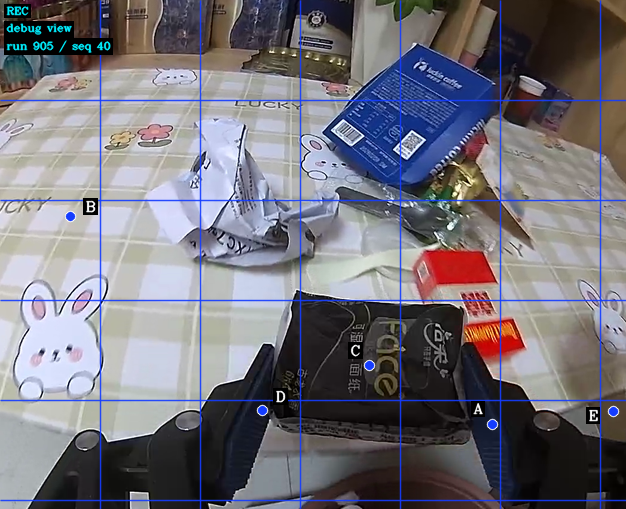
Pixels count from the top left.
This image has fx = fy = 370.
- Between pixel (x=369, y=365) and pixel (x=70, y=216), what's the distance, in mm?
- roughly 290 mm
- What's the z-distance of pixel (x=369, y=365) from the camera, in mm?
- roughly 107 mm
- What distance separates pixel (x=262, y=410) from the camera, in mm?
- roughly 96 mm
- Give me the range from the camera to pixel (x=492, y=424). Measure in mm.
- roughly 72 mm
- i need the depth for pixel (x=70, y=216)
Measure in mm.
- roughly 270 mm
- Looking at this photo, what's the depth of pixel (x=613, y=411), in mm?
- roughly 640 mm
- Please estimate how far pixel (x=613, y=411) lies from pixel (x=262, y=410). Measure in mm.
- roughly 1004 mm
